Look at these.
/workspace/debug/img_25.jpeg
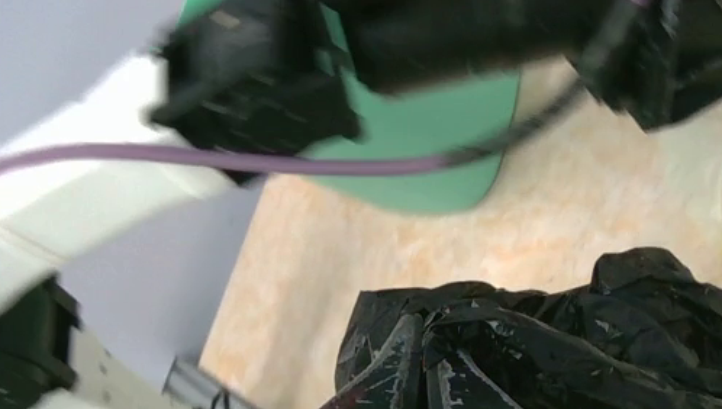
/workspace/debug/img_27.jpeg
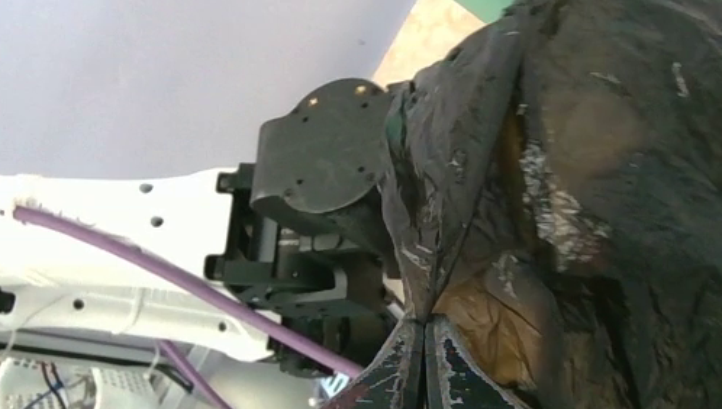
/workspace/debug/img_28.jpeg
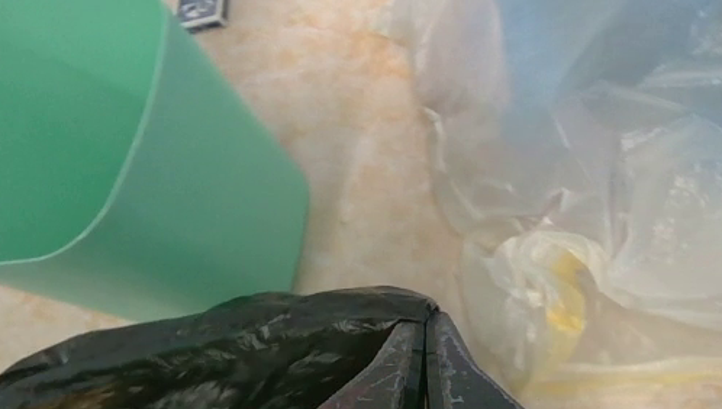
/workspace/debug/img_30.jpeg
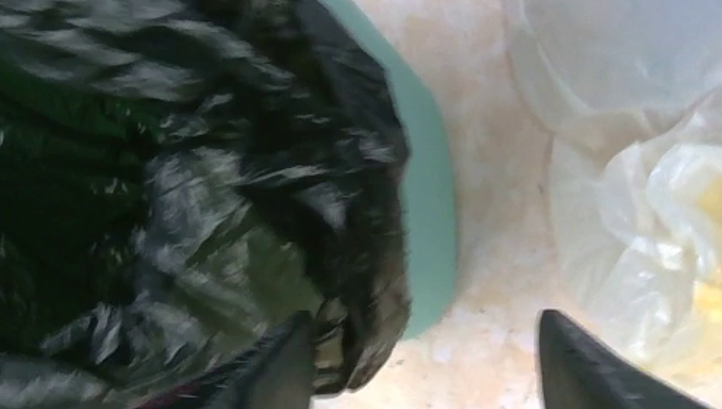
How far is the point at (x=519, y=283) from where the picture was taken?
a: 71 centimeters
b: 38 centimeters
b: 38 centimeters
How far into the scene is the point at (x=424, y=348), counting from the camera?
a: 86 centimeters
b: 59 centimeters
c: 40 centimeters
c: 40 centimeters
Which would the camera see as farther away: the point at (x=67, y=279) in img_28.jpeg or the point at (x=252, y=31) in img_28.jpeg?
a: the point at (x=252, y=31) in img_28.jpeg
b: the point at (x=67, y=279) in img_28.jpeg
a: the point at (x=252, y=31) in img_28.jpeg
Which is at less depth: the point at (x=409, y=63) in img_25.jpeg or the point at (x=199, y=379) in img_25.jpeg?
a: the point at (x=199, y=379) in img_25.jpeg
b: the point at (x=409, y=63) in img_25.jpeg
b: the point at (x=409, y=63) in img_25.jpeg
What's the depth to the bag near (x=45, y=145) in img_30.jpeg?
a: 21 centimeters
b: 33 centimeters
b: 33 centimeters
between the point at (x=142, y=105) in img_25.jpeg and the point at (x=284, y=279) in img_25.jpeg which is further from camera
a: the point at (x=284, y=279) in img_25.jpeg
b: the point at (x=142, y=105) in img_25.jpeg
a: the point at (x=284, y=279) in img_25.jpeg
